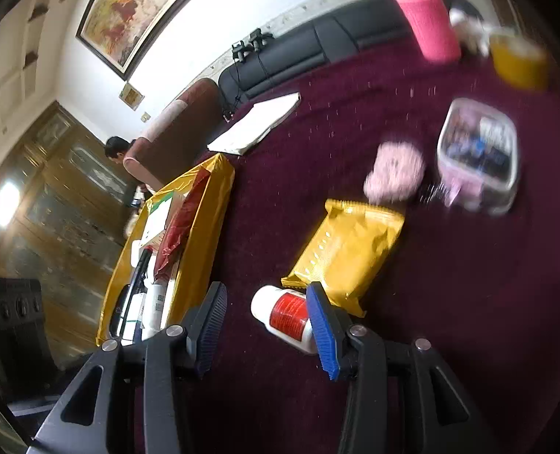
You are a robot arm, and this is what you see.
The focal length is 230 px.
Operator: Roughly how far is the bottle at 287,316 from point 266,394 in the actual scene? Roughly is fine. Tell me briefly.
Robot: My estimate is 0.07 m.
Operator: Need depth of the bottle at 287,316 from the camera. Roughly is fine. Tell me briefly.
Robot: The depth is 0.11 m.
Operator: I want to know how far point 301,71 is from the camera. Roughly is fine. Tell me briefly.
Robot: Around 1.03 m.
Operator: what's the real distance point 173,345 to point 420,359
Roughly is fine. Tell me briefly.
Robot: approx 0.08 m
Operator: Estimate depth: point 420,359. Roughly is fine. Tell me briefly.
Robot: It's about 0.06 m away.
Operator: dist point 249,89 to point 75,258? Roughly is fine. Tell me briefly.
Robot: I get 2.67 m.
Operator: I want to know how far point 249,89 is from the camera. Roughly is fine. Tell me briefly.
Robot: Around 1.23 m.
